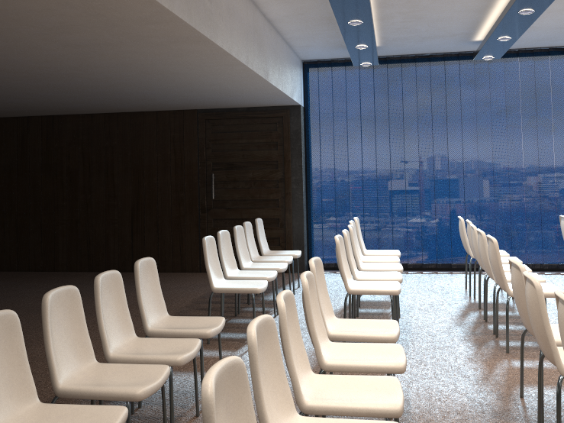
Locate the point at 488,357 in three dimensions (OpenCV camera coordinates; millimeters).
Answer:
(1583, 1112, 5349)

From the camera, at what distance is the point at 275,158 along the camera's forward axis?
990 cm

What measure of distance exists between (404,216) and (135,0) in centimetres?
680

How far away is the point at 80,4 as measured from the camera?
12.4 ft

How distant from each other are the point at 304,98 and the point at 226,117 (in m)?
1.23

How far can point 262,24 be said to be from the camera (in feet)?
22.7

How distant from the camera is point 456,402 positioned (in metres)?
4.37

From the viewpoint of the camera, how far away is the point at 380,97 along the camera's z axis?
9.79 m

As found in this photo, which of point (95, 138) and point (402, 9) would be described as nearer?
point (402, 9)

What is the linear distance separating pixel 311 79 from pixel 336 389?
7.31 metres

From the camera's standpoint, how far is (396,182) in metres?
9.83

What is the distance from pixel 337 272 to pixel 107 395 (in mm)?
6990

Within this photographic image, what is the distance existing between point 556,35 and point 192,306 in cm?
570

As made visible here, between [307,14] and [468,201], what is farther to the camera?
[468,201]

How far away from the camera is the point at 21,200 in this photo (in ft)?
34.7

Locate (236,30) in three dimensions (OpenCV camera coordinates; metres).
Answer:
(-0.39, -1.59, 5.73)

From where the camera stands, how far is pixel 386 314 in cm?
696

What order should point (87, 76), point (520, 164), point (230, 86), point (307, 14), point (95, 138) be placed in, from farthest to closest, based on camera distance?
point (95, 138), point (520, 164), point (230, 86), point (307, 14), point (87, 76)

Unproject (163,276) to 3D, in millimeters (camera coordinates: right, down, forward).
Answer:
(-1718, 935, 9815)

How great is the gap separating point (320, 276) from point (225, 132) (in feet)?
19.2

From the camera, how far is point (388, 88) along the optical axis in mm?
9752

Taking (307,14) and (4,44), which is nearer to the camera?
(4,44)

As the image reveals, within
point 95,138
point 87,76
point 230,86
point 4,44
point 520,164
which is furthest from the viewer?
point 95,138
